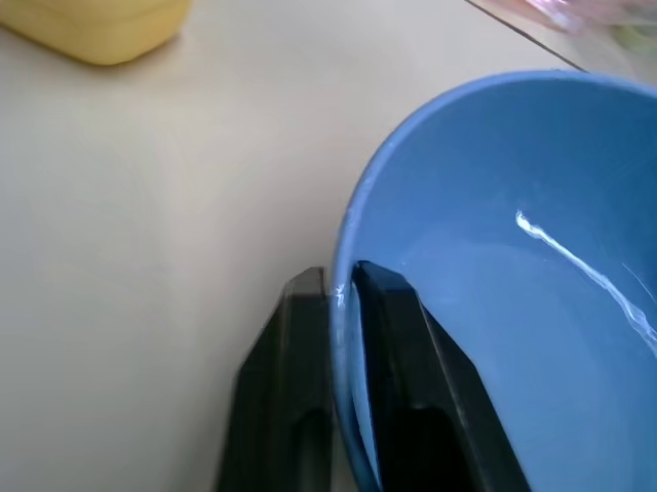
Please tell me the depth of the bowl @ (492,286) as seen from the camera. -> 0.136 metres
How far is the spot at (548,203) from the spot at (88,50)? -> 0.169 metres
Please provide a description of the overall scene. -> A blue bowl rests on a pale, smooth surface, with the black fingers of a gripper on either side of its rim. Part of a yellow object is visible in the upper left corner, and a blurry pinkish item with some green appears in the upper right corner. A thin dark line crosses the surface near the top right.
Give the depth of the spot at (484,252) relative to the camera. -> 0.140 metres
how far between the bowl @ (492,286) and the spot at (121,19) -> 0.155 metres
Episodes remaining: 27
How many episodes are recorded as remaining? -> 27 episodes.
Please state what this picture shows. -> The picture shows a black two-fingered gripper positioned around the rim of a blue bowl on a pale surface.
